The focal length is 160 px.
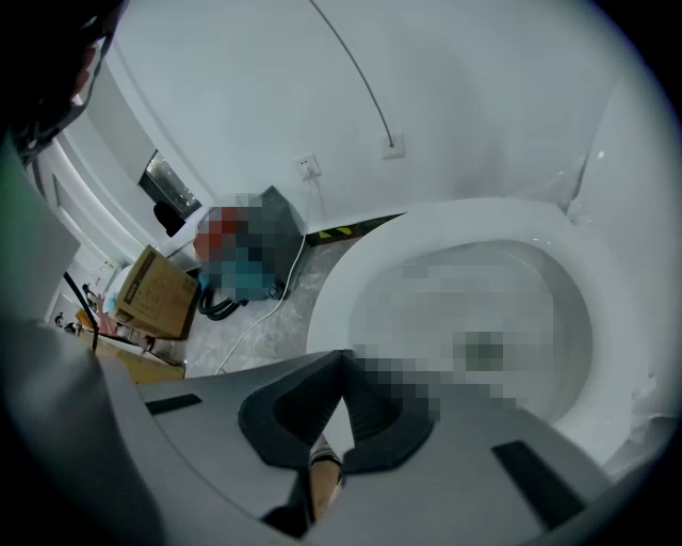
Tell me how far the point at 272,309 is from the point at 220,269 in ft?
1.052

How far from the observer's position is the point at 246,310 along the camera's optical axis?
0.812 m

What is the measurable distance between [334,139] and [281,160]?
22.8 centimetres

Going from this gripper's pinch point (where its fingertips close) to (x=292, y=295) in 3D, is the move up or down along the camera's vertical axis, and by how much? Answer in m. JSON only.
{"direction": "down", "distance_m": 0.071}

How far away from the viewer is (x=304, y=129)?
465 mm

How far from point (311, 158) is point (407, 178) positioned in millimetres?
407

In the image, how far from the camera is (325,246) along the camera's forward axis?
0.896 m

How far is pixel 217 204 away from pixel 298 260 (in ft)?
1.811

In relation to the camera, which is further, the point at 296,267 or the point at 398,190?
the point at 296,267

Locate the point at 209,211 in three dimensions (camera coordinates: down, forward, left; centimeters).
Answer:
(-25.0, 53.8, 56.2)

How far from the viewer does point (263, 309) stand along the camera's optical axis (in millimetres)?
781

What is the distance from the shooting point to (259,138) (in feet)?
1.563

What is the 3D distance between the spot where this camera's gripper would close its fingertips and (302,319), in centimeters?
63.5

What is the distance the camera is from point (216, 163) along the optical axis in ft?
1.753

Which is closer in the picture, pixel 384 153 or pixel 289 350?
pixel 384 153

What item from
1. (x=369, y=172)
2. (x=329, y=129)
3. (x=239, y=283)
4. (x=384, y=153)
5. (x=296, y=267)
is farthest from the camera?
(x=296, y=267)

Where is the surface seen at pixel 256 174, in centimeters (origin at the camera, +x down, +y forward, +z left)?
(-42.7, 59.7, 38.3)

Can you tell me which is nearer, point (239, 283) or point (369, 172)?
point (369, 172)

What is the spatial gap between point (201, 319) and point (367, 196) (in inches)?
51.60

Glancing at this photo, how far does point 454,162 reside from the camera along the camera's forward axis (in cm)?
51.8

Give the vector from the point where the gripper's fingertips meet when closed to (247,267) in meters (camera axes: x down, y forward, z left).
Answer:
(-0.070, 0.528, 0.405)

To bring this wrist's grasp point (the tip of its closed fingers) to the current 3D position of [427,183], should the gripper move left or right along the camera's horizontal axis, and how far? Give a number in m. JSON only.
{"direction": "right", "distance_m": 0.383}

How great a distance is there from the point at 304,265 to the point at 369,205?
0.460 meters

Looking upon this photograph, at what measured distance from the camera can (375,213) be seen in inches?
29.94

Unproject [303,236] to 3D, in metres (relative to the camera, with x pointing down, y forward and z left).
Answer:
(-0.193, 0.862, 0.221)

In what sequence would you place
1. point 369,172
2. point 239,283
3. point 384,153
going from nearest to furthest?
1. point 384,153
2. point 369,172
3. point 239,283

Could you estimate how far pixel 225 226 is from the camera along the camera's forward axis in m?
0.517
